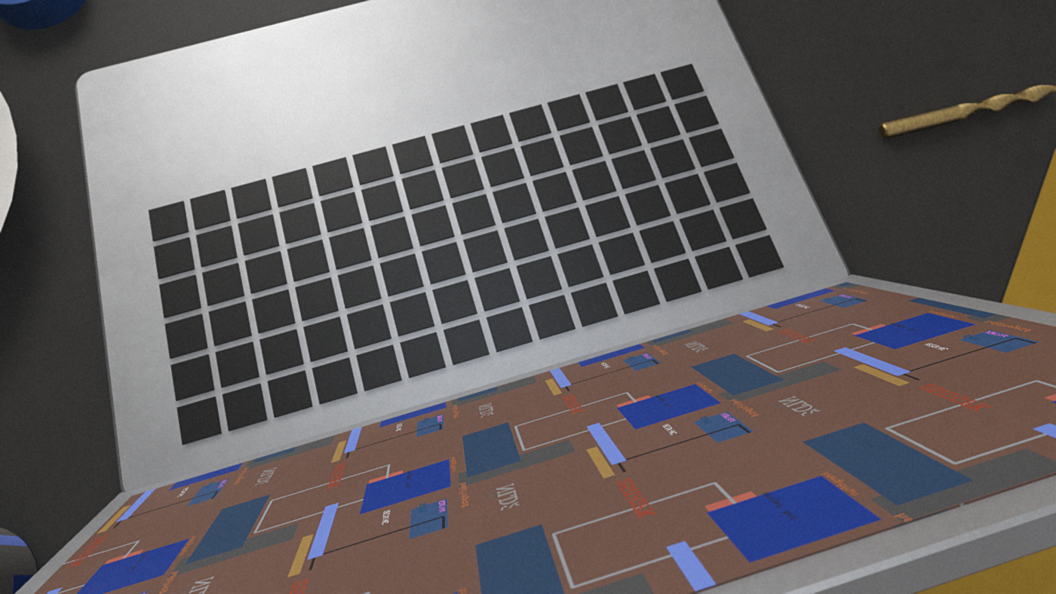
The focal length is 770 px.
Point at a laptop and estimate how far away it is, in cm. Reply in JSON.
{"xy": [521, 327], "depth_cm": 32.7}
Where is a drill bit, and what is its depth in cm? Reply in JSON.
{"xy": [960, 111], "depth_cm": 36.5}
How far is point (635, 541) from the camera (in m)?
0.162
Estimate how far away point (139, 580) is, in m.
0.214
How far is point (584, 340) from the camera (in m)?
0.325
